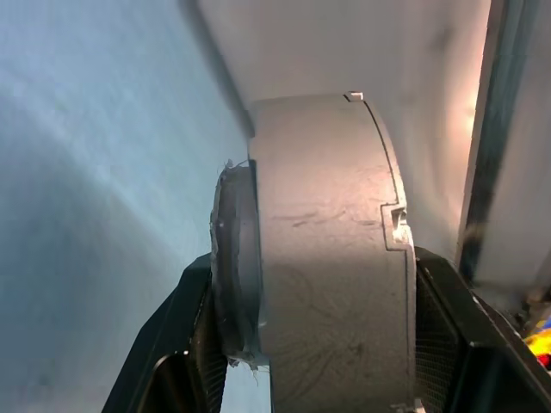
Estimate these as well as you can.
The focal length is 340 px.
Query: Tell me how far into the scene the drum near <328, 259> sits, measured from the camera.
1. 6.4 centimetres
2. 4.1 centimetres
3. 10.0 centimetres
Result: 1
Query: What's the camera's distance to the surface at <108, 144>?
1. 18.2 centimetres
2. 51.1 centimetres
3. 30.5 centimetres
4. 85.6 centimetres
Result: 1
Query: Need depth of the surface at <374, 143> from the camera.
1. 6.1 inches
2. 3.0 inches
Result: 2
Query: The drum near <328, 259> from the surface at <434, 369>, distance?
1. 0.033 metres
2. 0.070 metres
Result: 1
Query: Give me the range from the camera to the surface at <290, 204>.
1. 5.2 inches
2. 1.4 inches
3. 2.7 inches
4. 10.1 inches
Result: 3
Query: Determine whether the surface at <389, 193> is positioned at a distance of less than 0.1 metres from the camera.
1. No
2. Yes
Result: 2
